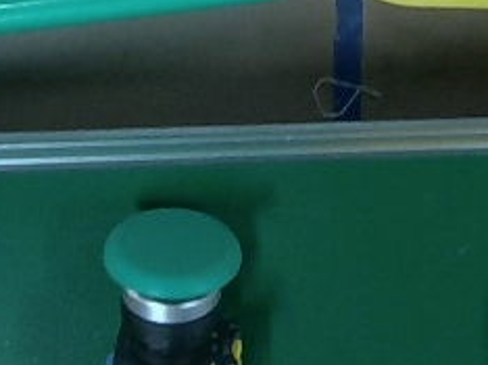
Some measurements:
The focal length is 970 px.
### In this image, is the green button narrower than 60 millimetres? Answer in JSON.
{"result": true}

